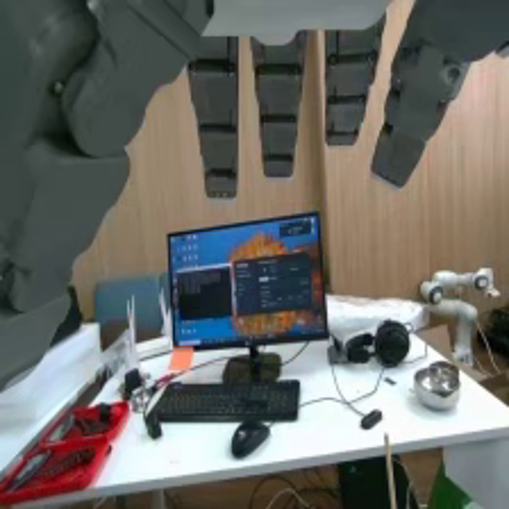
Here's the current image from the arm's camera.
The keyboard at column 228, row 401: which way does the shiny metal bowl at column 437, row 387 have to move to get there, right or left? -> left
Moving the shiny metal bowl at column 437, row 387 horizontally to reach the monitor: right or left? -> left
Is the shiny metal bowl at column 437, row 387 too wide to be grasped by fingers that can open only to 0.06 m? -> yes
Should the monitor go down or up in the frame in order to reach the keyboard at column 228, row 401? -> down
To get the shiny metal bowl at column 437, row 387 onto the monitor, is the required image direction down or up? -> up
